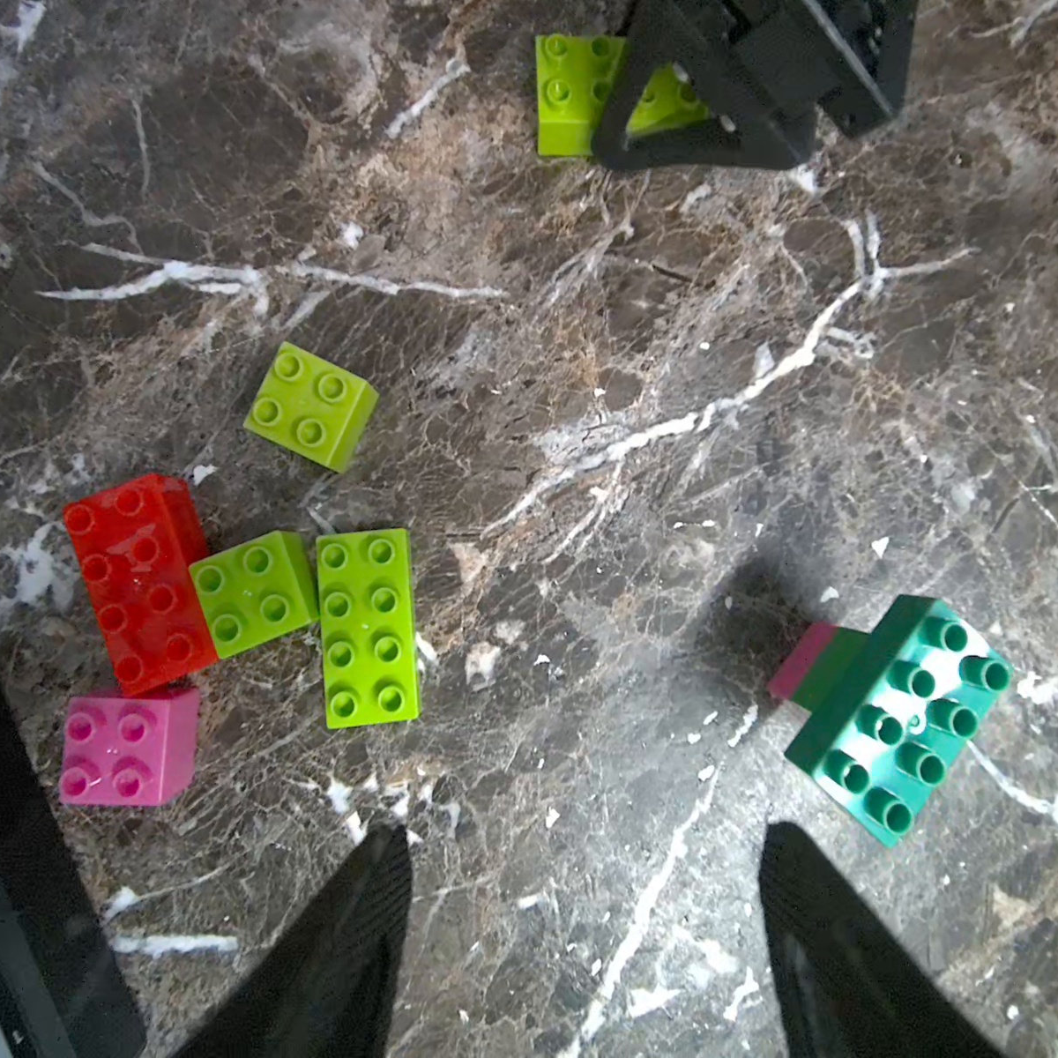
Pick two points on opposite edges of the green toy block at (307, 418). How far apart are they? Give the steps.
Real size ≈ 3.1 cm
Endpoints: (292, 451), (332, 365)
Size in pixels = √((332 − 292)² + (451 − 365)²) = 95 px
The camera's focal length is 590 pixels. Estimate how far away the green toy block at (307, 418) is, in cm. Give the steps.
Depth = focal length × real size ÷ size in pixels = 590 × 3.1 ÷ 95 = 19.3 cm
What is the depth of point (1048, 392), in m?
0.248
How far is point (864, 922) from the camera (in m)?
0.071
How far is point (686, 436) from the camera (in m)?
0.234
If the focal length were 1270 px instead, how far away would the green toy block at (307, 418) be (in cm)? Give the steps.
Depth = focal length × real size ÷ size in pixels = 1270 × 3.1 ÷ 95 = 41.4 cm
